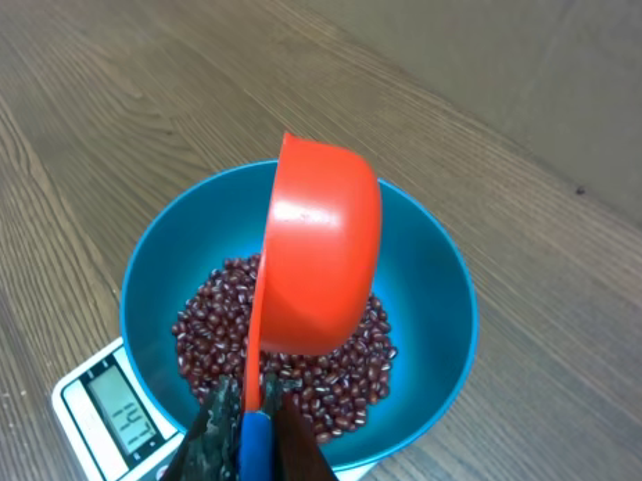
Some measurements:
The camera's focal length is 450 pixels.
Question: The orange scoop is the target. How far do I shift sideways and vertically to align?
[a] right: 0.6 inches, up: 1.2 inches
[b] right: 0.6 inches, down: 1.2 inches
Answer: a

Question: Is the display at pixel (x=117, y=401) left or right of the robot hand?
[a] left
[b] right
Answer: a

Question: The blue bowl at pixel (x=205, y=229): still ahead of the fingertips after they advance 15 inches in the direction they face?
[a] No
[b] Yes
Answer: a

Question: How much more forward travel do the fingers need to be level with the orange scoop?
[a] 0.9 inches
[b] 1.4 inches
[c] 0.6 inches
[d] 2.2 inches
Answer: b

Question: How far in front of the tool tip does the display at pixel (x=117, y=401) sit along the gripper's pointing direction, ignoring sideways offset?
[a] 10.5 inches
[b] 5.3 inches
Answer: b

Question: Need the left-right offset of the blue bowl wrt the fingertips.
[a] right: 1.4 inches
[b] left: 1.4 inches
Answer: b

